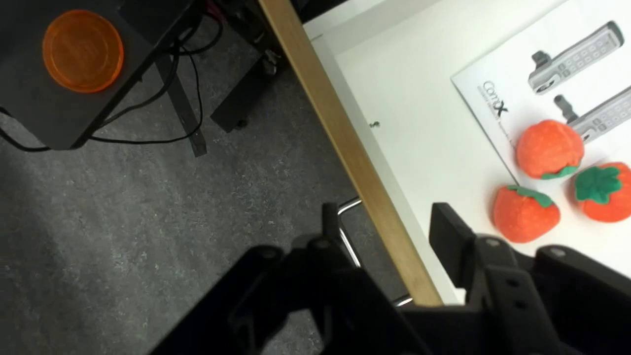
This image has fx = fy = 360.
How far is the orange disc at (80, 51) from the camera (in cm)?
29.4
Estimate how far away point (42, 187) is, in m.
1.120
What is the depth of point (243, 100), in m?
0.997
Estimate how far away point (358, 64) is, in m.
0.344
